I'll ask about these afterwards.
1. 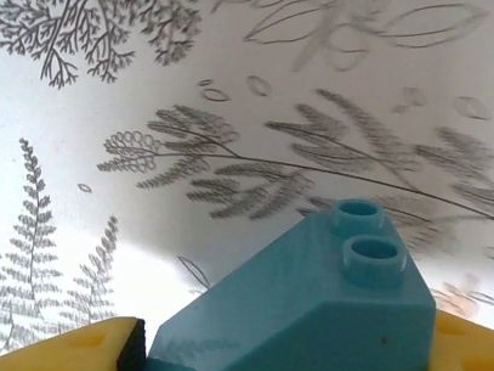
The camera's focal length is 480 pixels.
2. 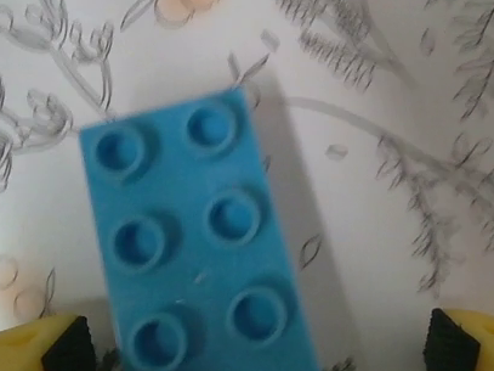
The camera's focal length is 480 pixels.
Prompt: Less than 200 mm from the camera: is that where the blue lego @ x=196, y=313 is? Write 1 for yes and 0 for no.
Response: 1

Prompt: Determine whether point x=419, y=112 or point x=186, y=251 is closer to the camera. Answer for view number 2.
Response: Point x=186, y=251.

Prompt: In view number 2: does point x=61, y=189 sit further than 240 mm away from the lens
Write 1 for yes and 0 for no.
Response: 0

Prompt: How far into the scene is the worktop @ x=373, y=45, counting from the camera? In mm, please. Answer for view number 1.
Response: ~101 mm.

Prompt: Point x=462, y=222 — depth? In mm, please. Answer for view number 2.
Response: ~100 mm.

